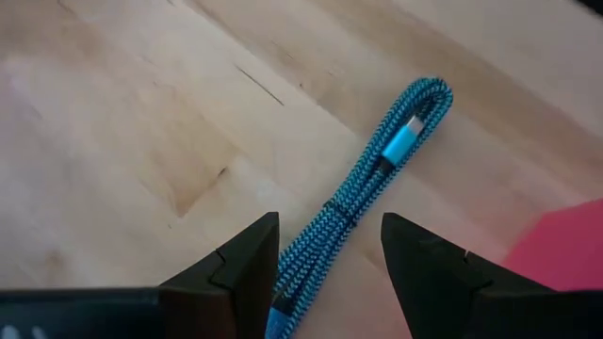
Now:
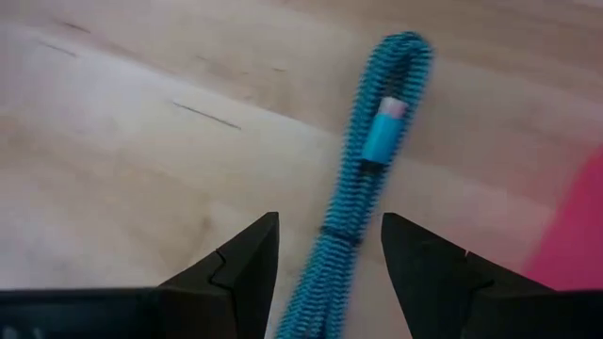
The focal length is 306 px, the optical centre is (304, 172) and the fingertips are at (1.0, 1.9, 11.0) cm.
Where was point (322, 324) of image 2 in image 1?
[298, 287]
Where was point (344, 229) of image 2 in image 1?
[346, 208]
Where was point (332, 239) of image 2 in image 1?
[333, 213]
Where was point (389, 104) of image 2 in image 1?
[414, 121]
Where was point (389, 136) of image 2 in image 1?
[406, 146]
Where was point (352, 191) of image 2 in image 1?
[364, 179]
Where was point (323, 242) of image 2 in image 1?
[325, 214]
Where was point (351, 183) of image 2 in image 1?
[366, 172]
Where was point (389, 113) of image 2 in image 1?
[412, 128]
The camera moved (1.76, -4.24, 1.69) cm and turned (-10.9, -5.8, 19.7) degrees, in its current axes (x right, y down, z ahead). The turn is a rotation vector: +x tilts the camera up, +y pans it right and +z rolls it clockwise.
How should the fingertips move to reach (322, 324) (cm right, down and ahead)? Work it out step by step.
Same point in image 1: (298, 287)
Lens distortion: small
With the camera's turn undone = (298, 287) rotated by (10.9, 5.8, -19.7) degrees = (356, 216)
Disparity in y = 216 - 324 = -108 px
Pixels from centre = 216 - 172 = 44 px
Depth = (focal length × move down - pixels from centre × move ahead) / disparity = (306 × (-4.24) - 44 × 1.69) / (-108) = (-1297.44 - 74.36) / (-108) = -1371.8 / (-108) = 12.7 cm
Right of the camera = (x - centre x) × depth / focal length = (322 - 304) × 12.7 / 306 = 0.7 cm
Down from the camera = (y - centre y) × depth / focal length = (324 - 172) × 12.7 / 306 = 6.3 cm
Offset = (right, down, depth) - fingertips = (0.7, 6.3, 12.7) - (1.0, 1.9, 11.0) = (-0.3, 4.4, 1.7) cm
Between the fingers? no
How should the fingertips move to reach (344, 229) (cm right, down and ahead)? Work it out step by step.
Same point in image 1: (346, 208)
Lens distortion: small
With the camera's turn undone = (346, 208) rotated by (10.9, 5.8, -19.7) degrees = (378, 129)
Disparity in y = 129 - 229 = -100 px
Pixels from centre = 129 - 172 = -43 px
Depth = (focal length × move down - pixels from centre × move ahead) / disparity = (306 × (-4.24) - (-43) × 1.69) / (-100) = (-1297.44 - (-72.67)) / (-100) = -1224.77 / (-100) = 12.2 cm
Right of the camera = (x - centre x) × depth / focal length = (344 - 304) × 12.2 / 306 = 1.6 cm
Down from the camera = (y - centre y) × depth / focal length = (229 - 172) × 12.2 / 306 = 2.3 cm
Offset = (right, down, depth) - fingertips = (1.6, 2.3, 12.2) - (1.0, 1.9, 11.0) = (0.6, 0.4, 1.2) cm
Between the fingers? maybe
